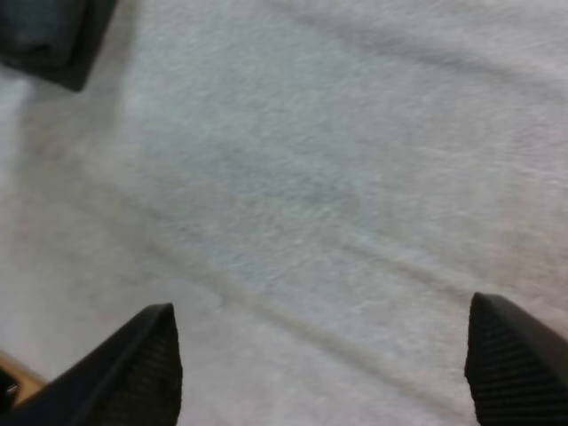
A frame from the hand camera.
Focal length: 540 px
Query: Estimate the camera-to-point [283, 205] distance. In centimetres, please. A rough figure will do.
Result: 42 centimetres
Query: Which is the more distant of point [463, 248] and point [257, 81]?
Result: Point [257, 81]
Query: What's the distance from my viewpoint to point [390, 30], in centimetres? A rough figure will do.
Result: 41 centimetres
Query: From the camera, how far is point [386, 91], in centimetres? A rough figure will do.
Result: 40 centimetres
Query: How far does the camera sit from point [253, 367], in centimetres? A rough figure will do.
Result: 41 centimetres
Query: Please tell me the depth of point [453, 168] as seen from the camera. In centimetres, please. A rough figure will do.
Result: 37 centimetres
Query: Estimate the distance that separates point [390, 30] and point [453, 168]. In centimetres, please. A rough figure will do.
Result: 12 centimetres
